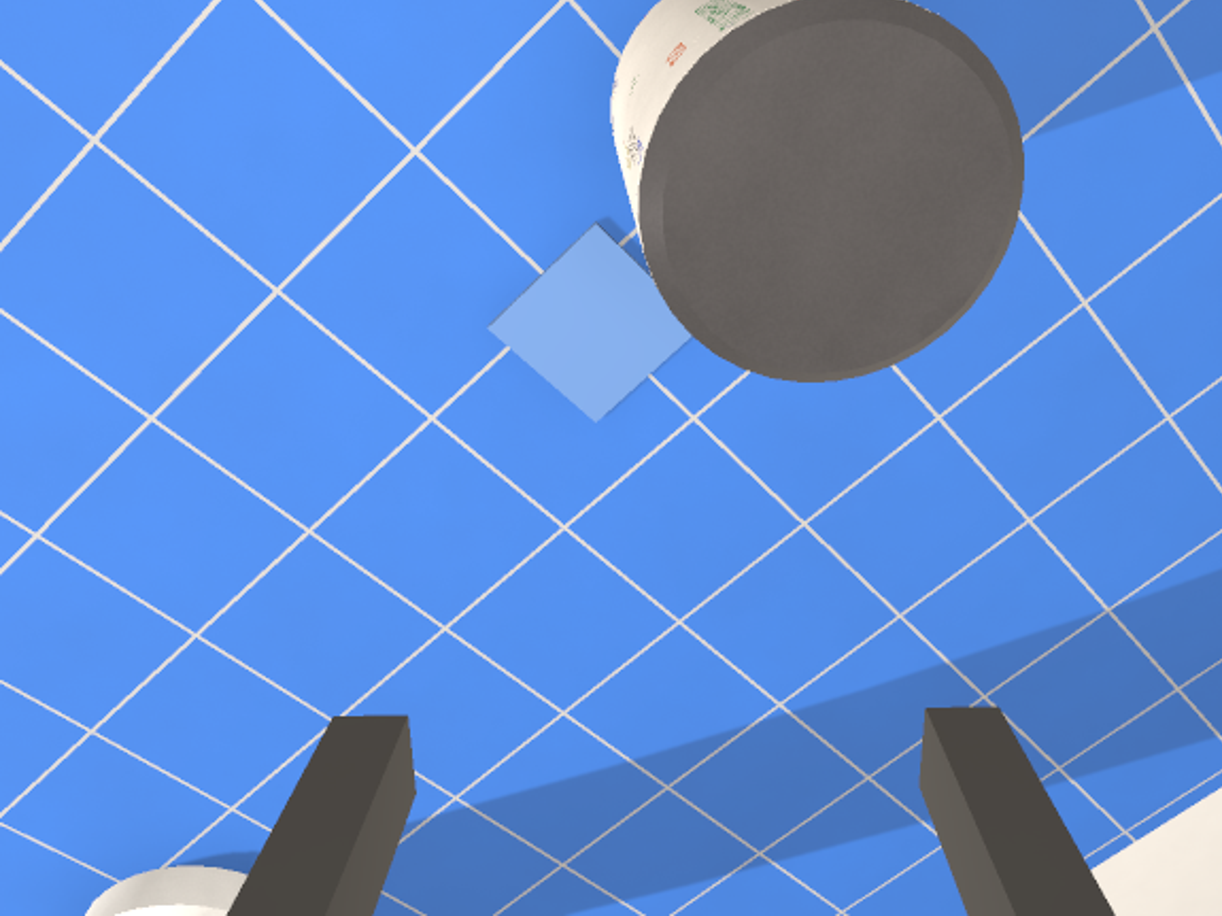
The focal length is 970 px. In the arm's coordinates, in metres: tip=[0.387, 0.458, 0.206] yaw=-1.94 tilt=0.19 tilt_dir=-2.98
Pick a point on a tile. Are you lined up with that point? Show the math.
Tile: at (591, 324)
Going straight down, the gripper lands at: (611, 324)
Offset right in the picture ~ -0.005 m
Offset up in the picture ~ 0.000 m
Picture right, in the arm's axes = (cos(yaw), sin(yaw)) = (cos(-1.94), sin(-1.94)) = (-0.361, -0.933)
Picture up, in the arm's axes = (-sin(yaw), cos(yaw)) = (0.933, -0.361)
Move = offset right * picture right + offset up * picture up = -0.005 * (-0.361, -0.933) + 0.000 * (0.933, -0.361) = (0.002, 0.005) m
Target = tip + move = (0.387, 0.458) + (0.002, 0.005) = (0.389, 0.463) m
Distance to move = sqrt(0.002**2 + 0.005**2) = 0.005 m
Lined up (within 0.02 m)? 0.005 < 0.02, so yes
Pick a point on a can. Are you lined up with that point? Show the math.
Can: at (815, 171)
Going straight down, the gripper lands at: (611, 324)
Offset right in the picture ~ 0.034 m
Offset up in the picture ~ 0.071 m
Picture right, in the arm's axes = (cos(yaw), sin(yaw)) = (cos(-1.94), sin(-1.94)) = (-0.361, -0.933)
Picture up, in the arm's axes = (-sin(yaw), cos(yaw)) = (0.933, -0.361)
Move = offset right * picture right + offset up * picture up = 0.034 * (-0.361, -0.933) + 0.071 * (0.933, -0.361) = (0.054, -0.057) m
Target = tip + move = (0.387, 0.458) + (0.054, -0.057) = (0.441, 0.401) m
Distance to move = sqrt(0.054**2 + (-0.057)**2) = 0.079 m
Lined up (within 0.02 m)? 0.079 >= 0.02, so no
